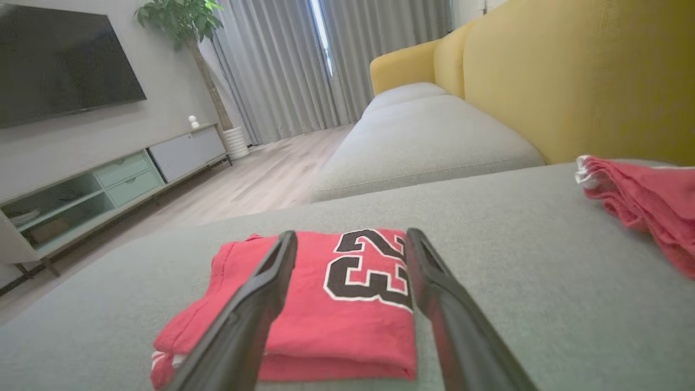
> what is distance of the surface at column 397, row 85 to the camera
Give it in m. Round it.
About 2.55 m
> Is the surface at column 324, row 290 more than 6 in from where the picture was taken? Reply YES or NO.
YES
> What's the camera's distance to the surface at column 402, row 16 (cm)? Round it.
About 299 cm
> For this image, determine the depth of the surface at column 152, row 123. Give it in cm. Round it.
About 251 cm
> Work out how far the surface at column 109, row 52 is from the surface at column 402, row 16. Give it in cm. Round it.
About 289 cm
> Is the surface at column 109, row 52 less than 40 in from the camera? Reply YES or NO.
NO
